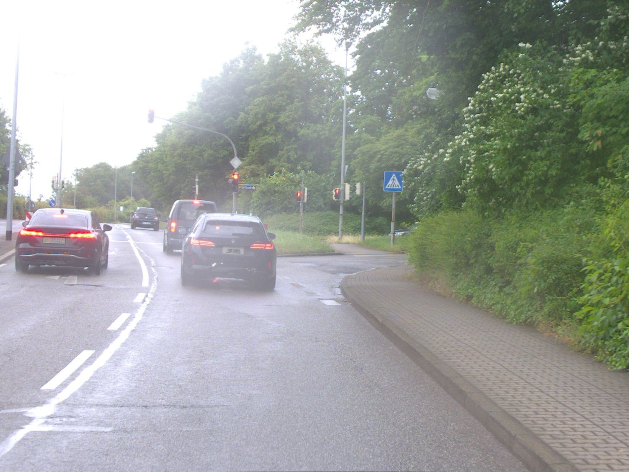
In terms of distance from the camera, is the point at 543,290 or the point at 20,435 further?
the point at 543,290

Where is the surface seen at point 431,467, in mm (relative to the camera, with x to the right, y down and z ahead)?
(725, 1419, 8326)

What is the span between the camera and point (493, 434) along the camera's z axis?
372 inches

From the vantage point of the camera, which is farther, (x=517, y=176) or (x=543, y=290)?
(x=517, y=176)

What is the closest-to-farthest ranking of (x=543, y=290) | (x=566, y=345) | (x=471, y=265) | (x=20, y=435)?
(x=20, y=435) → (x=566, y=345) → (x=543, y=290) → (x=471, y=265)

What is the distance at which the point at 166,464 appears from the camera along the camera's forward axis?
326 inches

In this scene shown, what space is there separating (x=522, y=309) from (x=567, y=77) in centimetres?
491

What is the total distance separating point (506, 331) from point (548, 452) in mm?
8667

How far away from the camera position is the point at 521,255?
61.7 ft

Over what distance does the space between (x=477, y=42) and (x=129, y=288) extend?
8211 millimetres

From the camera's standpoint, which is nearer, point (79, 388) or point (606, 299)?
point (79, 388)

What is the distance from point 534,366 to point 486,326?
15.4 feet

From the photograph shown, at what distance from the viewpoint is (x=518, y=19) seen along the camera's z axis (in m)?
25.8

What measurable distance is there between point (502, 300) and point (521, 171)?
2225 mm

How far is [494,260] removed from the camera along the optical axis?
21798mm

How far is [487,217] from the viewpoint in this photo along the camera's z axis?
24922mm

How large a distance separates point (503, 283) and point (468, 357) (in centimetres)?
789

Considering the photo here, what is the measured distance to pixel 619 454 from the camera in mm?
8064

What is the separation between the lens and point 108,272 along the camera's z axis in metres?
29.2

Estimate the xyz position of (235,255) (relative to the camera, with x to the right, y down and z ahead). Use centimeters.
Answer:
(-154, 37, 2624)

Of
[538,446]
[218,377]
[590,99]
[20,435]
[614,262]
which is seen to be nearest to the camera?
[538,446]

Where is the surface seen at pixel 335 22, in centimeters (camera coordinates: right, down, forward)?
(43, -424, 2688)

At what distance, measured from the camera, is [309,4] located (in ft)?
88.3
